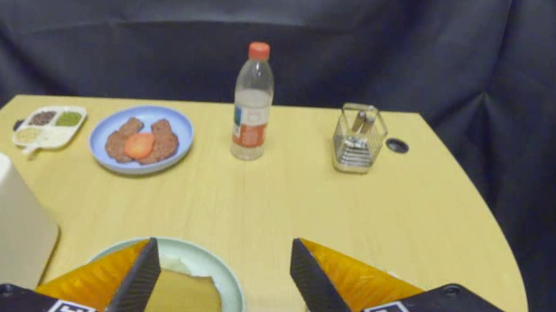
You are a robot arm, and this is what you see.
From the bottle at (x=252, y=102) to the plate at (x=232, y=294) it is 33 centimeters.
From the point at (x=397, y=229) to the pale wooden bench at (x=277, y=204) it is 21 centimeters.
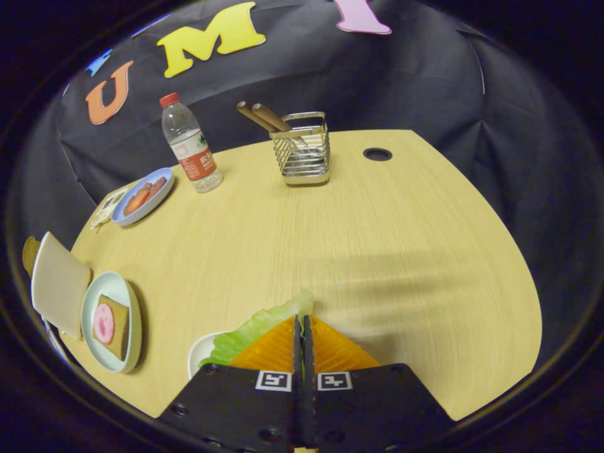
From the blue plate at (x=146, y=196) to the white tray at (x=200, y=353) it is 43 centimeters.
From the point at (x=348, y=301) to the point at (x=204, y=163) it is 35 centimeters.
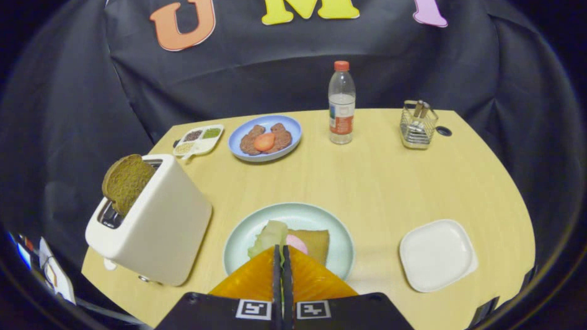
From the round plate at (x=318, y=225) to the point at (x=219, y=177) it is 28 centimeters.
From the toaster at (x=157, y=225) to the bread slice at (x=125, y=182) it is 9 centimeters.
